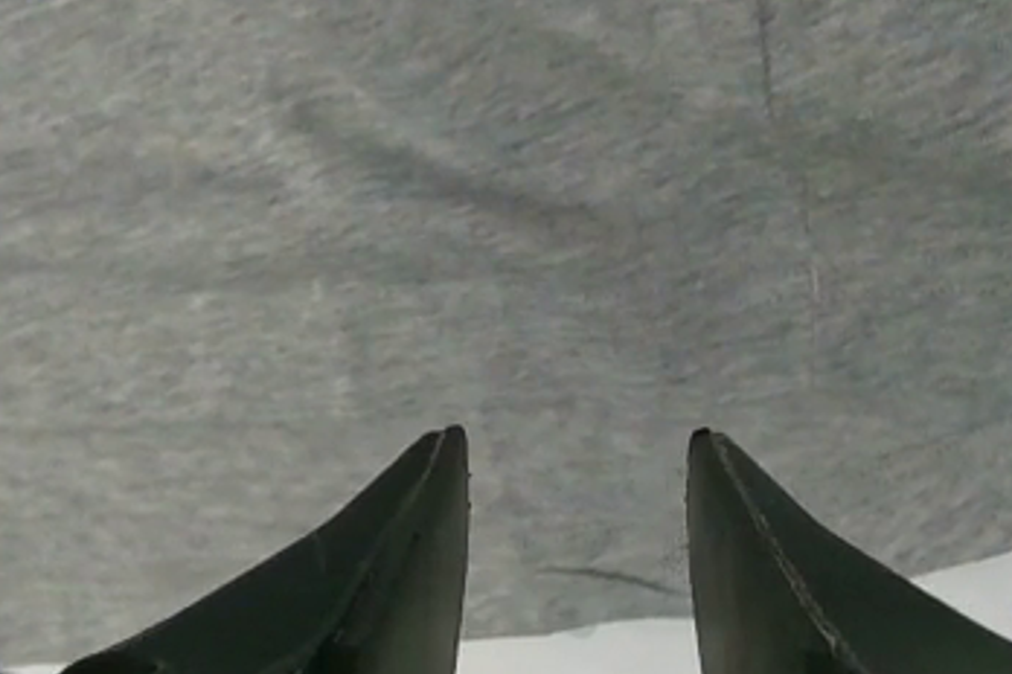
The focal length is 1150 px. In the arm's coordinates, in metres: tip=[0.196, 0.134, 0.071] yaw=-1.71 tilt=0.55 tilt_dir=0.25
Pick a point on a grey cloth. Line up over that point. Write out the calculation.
Grey cloth: pixel (222, 50)
Spot straight below the gripper: (656, 298)
Gap right in the picture: about -0.078 m
Gap up in the picture: about 0.042 m
Picture right, in the arm's axes = (cos(yaw), sin(yaw)) = (cos(-1.71), sin(-1.71)) = (-0.139, -0.990)
Picture up, in the arm's axes = (-sin(yaw), cos(yaw)) = (0.990, -0.139)
Move = gap right * picture right + gap up * picture up = -0.078 * (-0.139, -0.990) + 0.042 * (0.990, -0.139) = (0.052, 0.071) m
Target = tip + move = (0.196, 0.134) + (0.052, 0.071) = (0.248, 0.205) m
Distance to move = sqrt(0.052^2 + 0.071^2) = 0.088 m
Lined up before moving (within 0.02 m)? 0.088 >= 0.02, so no
